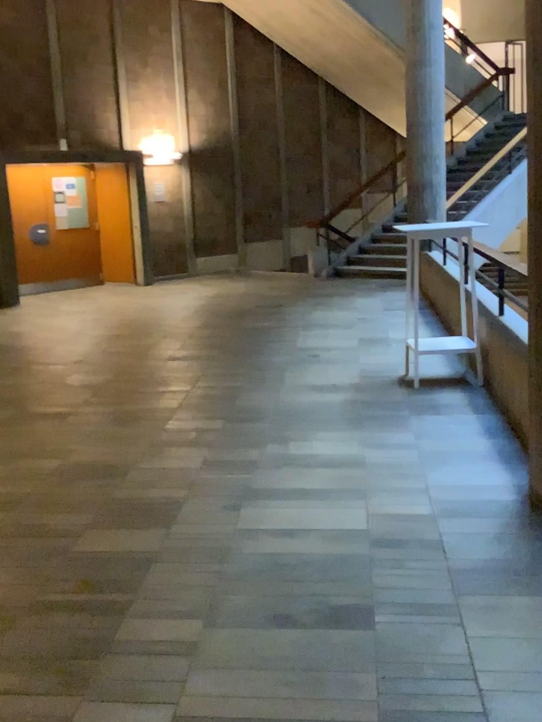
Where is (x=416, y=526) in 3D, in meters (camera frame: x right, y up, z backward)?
(0.64, -0.72, -3.83)

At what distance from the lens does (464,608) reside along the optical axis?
3101 mm

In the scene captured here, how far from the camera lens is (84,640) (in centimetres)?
297

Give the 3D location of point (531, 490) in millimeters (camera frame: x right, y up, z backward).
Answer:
(1197, -592, -4012)

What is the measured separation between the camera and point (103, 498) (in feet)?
14.1

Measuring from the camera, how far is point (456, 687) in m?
2.65

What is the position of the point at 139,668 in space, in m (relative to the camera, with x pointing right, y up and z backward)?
(-0.43, -0.99, -2.79)

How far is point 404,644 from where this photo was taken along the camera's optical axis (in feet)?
9.46

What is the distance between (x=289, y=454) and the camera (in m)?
4.86

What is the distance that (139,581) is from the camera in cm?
340

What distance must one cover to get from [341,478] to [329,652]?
166cm

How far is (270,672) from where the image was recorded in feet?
9.02

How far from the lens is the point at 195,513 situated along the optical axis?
4.07 m
